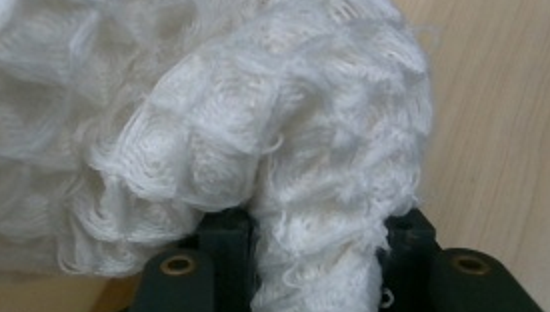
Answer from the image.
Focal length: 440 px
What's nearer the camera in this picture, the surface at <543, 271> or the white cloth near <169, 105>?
the white cloth near <169, 105>
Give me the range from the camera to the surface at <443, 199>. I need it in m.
0.169 metres
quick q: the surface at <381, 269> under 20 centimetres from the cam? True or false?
true
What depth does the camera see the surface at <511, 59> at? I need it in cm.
20.0 centimetres
